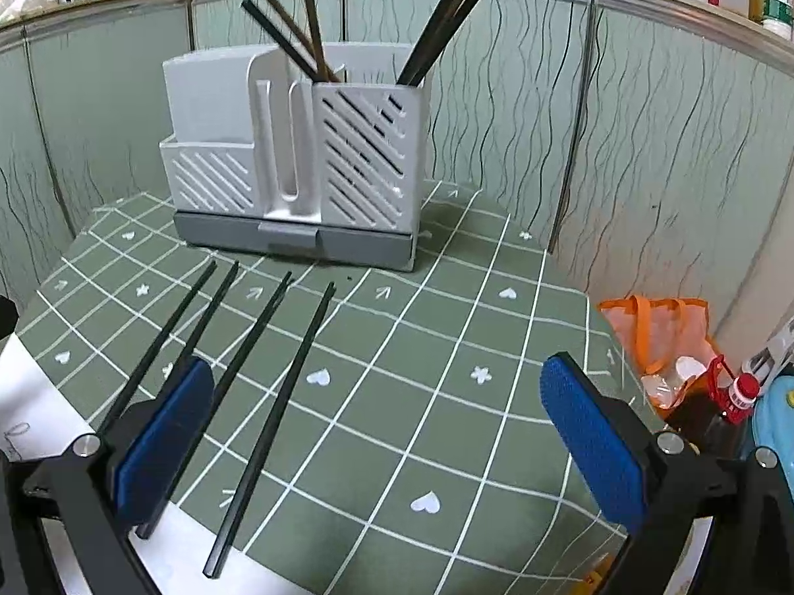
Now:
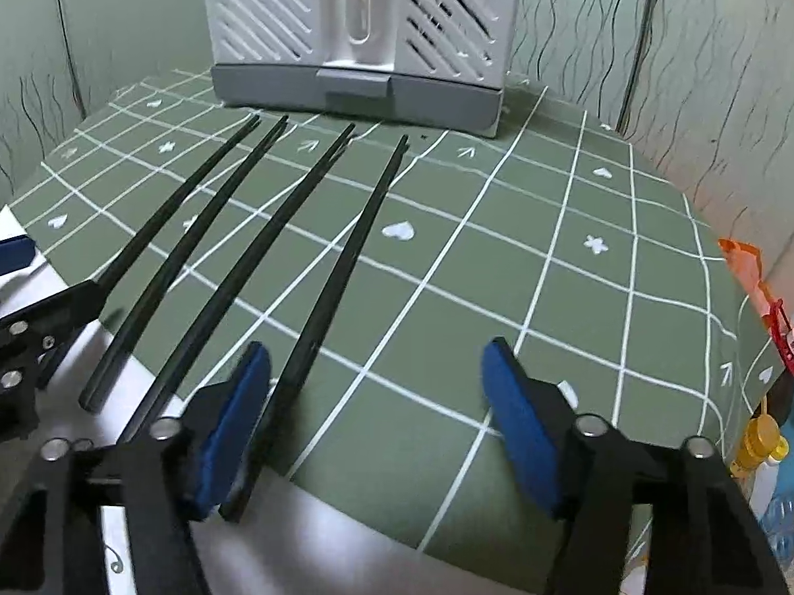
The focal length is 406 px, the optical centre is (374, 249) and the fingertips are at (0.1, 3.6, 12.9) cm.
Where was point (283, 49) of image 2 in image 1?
[229, 202]
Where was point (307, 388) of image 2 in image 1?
[254, 498]
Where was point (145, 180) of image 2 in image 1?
[129, 325]
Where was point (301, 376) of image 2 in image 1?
[250, 490]
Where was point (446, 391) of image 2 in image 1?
[344, 500]
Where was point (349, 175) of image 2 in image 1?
[285, 325]
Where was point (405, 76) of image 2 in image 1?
[330, 228]
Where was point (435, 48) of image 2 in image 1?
[353, 203]
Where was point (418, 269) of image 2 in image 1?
[330, 410]
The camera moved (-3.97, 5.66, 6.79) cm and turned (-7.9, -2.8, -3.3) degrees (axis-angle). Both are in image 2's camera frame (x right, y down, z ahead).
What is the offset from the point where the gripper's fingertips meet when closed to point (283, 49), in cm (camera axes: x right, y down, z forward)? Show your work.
Same point in image 1: (229, 202)
Lens distortion: too large to triangulate
Depth ≈ 28.0 cm
Right of the camera ≈ -7.0 cm
Down from the camera ≈ -15.4 cm
Offset = (right, down, depth) − fingertips = (-7.0, -15.4, 28.0) − (0.1, 3.6, 12.9) = (-7.1, -19.0, 15.1) cm
Between the fingers? no
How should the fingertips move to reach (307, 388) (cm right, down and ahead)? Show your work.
Same point in image 1: (254, 498)
Lens distortion: too large to triangulate
Depth ≈ 14.0 cm
Right of the camera ≈ -2.4 cm
Down from the camera ≈ 5.0 cm
Offset = (right, down, depth) − fingertips = (-2.4, 5.0, 14.0) − (0.1, 3.6, 12.9) = (-2.5, 1.4, 1.1) cm
Between the fingers? maybe
